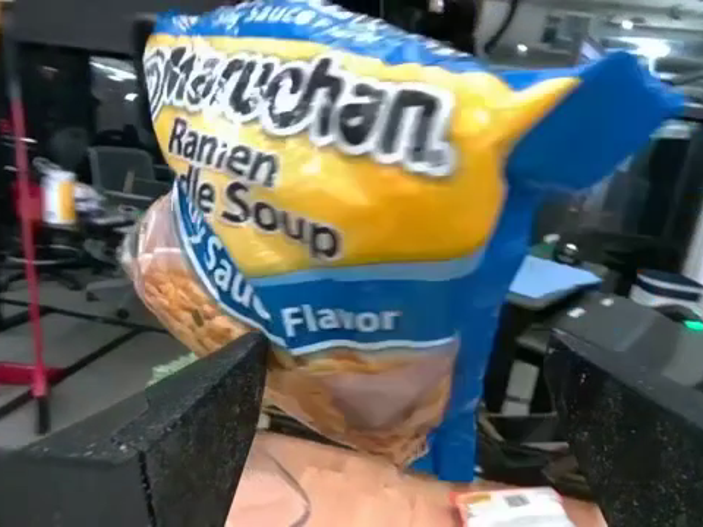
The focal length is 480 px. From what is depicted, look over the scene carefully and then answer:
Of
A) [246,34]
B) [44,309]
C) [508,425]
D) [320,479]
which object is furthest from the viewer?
[44,309]

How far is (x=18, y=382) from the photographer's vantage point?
2172 mm

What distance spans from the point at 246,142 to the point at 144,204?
2219 mm

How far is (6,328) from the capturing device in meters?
2.619

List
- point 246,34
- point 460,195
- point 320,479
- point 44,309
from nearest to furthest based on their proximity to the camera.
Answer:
1. point 460,195
2. point 246,34
3. point 320,479
4. point 44,309

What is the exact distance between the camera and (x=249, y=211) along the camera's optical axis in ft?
0.346

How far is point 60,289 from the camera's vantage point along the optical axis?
3242 millimetres

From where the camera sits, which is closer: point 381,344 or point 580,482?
point 381,344

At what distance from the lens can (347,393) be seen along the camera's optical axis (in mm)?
109

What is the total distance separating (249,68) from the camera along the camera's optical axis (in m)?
0.106

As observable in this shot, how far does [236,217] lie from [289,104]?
1.08 inches

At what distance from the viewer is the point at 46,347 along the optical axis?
2512mm

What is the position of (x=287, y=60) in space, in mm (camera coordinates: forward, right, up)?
(101, -14, 43)

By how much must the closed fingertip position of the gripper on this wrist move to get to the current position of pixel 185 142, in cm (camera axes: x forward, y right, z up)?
(0.6, -5.2, 4.9)

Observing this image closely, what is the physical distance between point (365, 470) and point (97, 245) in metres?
2.988

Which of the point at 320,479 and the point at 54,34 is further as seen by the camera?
the point at 54,34

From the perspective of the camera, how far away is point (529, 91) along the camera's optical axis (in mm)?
83

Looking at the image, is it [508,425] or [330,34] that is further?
[508,425]

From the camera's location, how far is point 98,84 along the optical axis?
10.947 feet

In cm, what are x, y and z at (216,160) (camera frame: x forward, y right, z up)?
(10.9, -3.1, 2.4)

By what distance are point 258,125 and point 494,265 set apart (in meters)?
0.058

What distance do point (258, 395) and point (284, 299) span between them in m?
0.021

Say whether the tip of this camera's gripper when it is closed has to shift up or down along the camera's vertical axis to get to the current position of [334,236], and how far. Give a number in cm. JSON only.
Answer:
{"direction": "up", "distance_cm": 2.6}

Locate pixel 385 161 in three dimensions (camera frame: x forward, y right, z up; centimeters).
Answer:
(8.9, 0.6, 1.9)

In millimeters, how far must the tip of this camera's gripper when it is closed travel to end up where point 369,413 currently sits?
17

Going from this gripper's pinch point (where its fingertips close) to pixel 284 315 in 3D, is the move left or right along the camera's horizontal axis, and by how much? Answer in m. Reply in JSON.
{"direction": "left", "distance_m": 0.027}

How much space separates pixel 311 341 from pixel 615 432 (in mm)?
61
